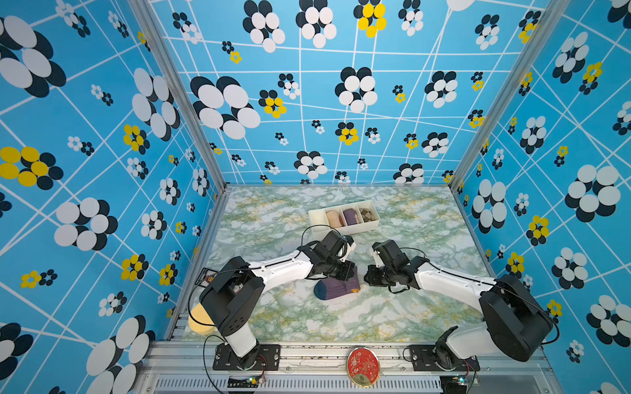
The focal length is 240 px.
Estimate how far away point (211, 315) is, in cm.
46.2
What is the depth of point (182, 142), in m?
0.942
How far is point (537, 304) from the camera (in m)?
0.453
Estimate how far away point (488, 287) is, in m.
0.476
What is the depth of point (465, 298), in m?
0.515
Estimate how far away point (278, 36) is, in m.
0.774
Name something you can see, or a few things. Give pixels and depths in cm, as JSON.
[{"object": "purple rolled sock", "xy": [349, 214], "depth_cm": 105.0}, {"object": "red round badge", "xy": [363, 366], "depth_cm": 70.5}, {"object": "brown patterned rolled sock", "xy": [366, 213], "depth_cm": 104.8}]
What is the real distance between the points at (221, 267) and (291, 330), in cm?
37.0
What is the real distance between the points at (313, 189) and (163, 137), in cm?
64.8
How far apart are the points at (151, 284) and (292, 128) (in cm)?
76.1
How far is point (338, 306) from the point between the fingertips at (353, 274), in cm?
12.3
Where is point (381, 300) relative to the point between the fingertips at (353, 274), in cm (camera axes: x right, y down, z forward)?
10.1, 9.6, 1.0
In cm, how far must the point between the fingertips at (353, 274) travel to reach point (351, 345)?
22.5
